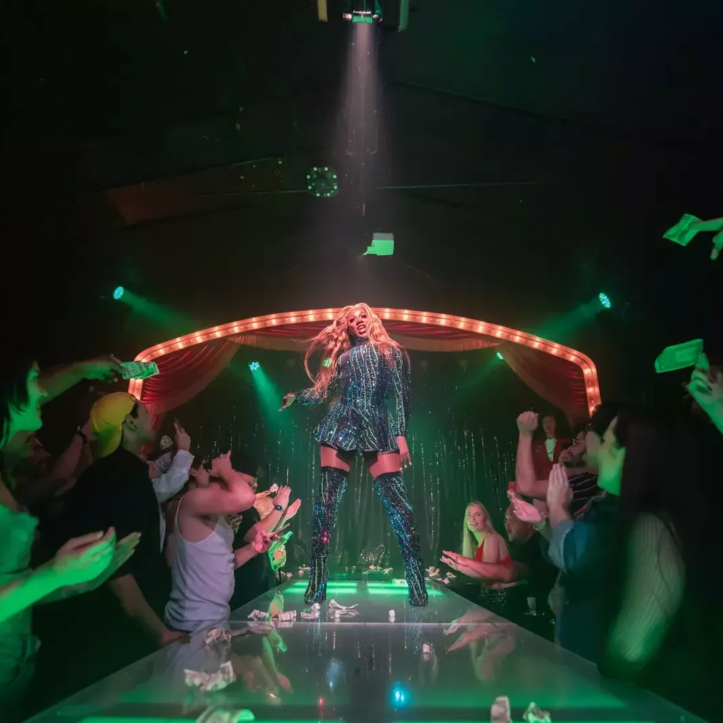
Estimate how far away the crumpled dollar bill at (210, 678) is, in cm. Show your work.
Edge pixels: (185, 683), (235, 673)
Physical span ≈ 16.0 cm
Span in the image = √((235 - 185)² + (683 - 673)²) = 51 px
Focal length ≈ 560 px
Depth = focal length · physical span / span in the image = 560 · 16.0 / 51 = 175.7 cm
